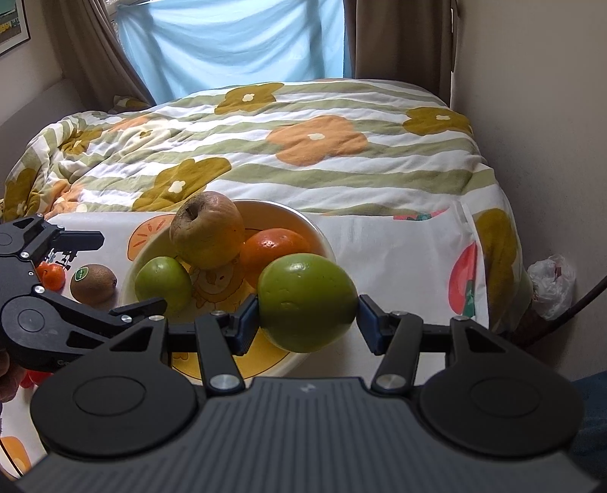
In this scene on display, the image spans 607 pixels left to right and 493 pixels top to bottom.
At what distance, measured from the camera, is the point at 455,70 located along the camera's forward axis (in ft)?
3.30

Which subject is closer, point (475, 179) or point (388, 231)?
point (388, 231)

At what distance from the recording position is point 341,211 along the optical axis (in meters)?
0.57

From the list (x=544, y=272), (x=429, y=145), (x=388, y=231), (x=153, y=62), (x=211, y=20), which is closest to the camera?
(x=388, y=231)

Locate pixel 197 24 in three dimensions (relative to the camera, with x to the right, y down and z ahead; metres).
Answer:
(-0.587, -1.134, 1.135)

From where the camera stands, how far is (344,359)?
0.671ft

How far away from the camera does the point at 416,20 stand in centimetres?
94.0

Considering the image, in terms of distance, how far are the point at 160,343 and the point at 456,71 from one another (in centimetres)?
140.4

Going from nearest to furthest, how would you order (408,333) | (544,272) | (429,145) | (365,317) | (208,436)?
(208,436) < (408,333) < (365,317) < (544,272) < (429,145)

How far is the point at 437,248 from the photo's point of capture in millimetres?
257

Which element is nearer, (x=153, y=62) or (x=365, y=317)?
(x=365, y=317)

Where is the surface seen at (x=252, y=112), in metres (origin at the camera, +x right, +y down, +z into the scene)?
(-0.198, -0.443, 0.958)

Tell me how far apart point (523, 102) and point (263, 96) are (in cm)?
94.1

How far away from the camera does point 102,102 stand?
133.5 centimetres

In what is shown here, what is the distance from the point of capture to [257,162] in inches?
28.23

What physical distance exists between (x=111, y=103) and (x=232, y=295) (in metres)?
1.90

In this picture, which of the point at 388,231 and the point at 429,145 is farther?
the point at 429,145

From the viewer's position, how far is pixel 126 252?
12.11 inches

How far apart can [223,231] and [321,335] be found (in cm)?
14.4

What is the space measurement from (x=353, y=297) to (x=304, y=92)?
1049 millimetres

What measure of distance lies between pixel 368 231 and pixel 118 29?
6.169ft

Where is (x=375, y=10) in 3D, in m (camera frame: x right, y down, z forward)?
(0.303, -0.977, 0.922)

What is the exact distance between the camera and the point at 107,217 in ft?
1.19
